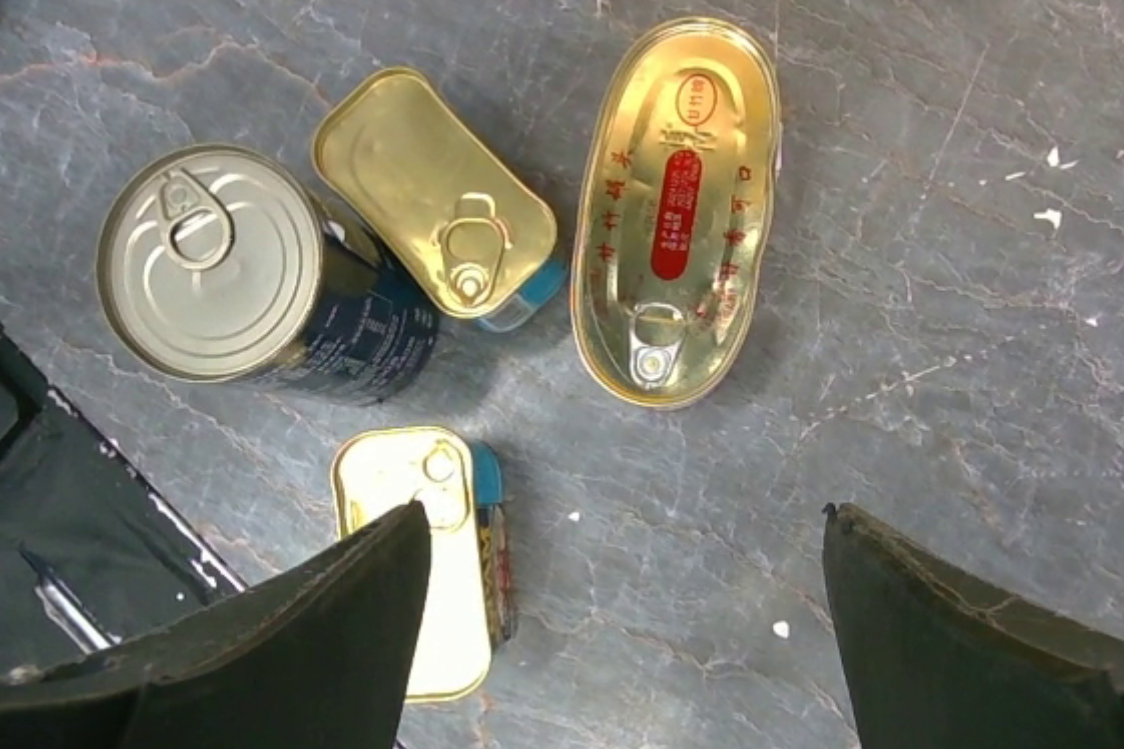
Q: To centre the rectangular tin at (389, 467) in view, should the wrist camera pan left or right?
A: Left
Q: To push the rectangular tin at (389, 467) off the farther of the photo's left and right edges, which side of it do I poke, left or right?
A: Left
